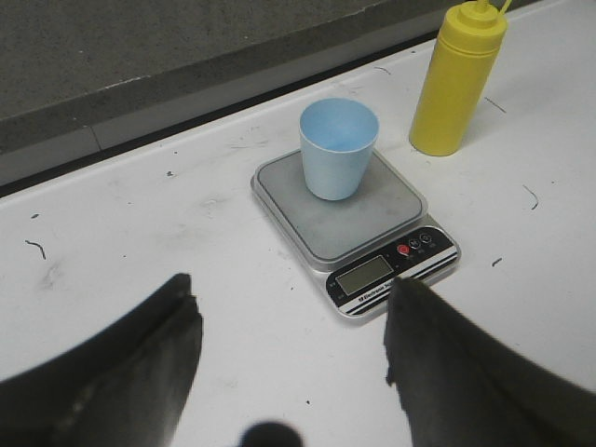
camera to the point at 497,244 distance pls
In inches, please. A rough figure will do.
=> Roughly 19 inches from the viewpoint.
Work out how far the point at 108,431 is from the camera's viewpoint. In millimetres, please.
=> I'd say 72 millimetres.
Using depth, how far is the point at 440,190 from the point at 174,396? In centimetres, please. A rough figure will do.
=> About 48 centimetres.
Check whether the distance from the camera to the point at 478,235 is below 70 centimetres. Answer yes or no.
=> Yes
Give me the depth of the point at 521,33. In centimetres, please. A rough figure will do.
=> 76 centimetres.
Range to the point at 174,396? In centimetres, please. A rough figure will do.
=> Depth: 10 centimetres.
